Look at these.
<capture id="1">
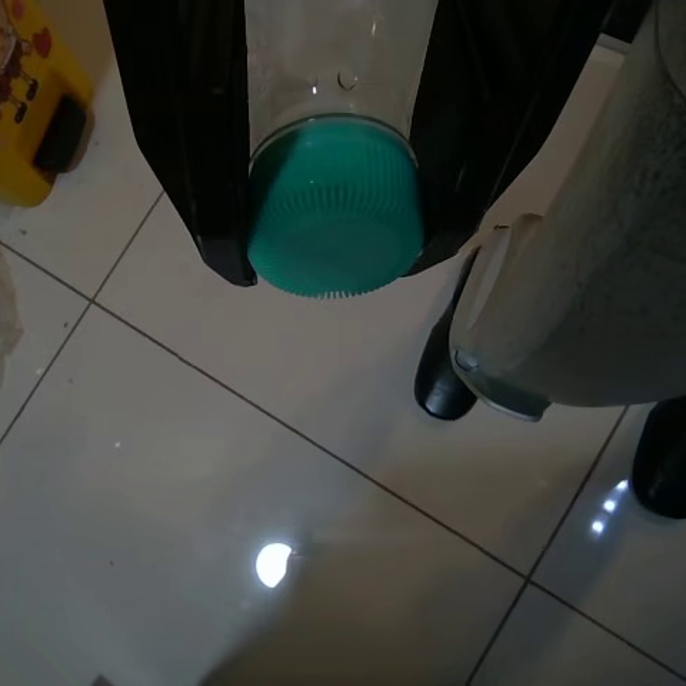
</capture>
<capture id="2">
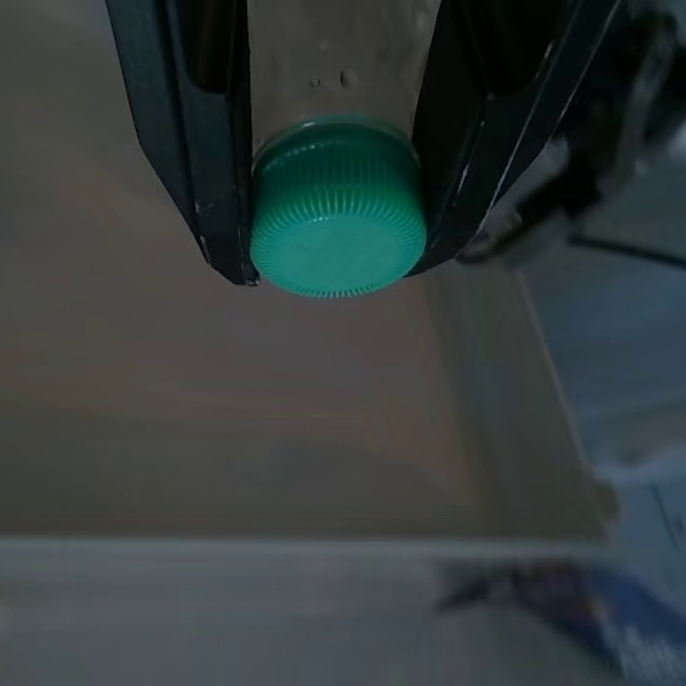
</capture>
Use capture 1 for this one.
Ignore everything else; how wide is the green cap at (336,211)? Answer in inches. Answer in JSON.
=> {"result_in": 1.0}
